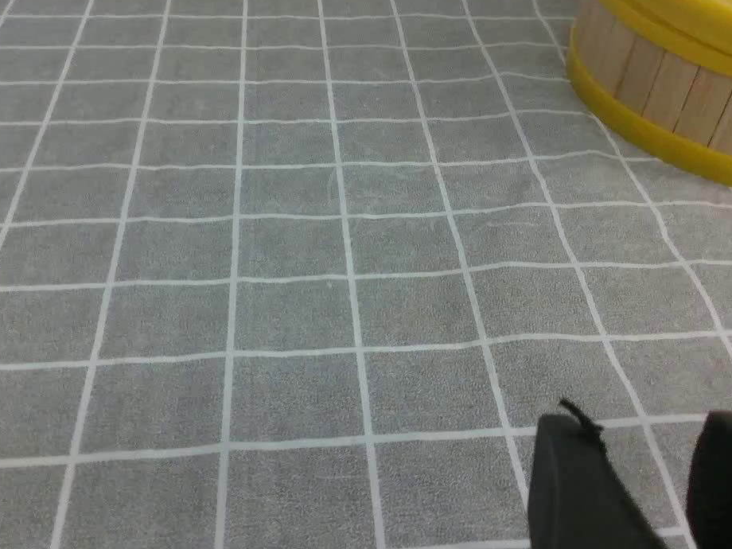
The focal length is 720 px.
Input: Distance from camera to the surface at x=475, y=138 minus distance to the surface at x=187, y=338: what is it?
Output: About 110 millimeters.
Input: Hey, which is nearer the camera, the surface at x=597, y=273 or the surface at x=325, y=413?
Output: The surface at x=325, y=413.
Input: Estimate how far from the lens the surface at x=652, y=512 is.
Output: About 226 millimeters.
Input: How far is the surface at x=441, y=449 from me, looking through this camera?
Output: About 236 millimeters.
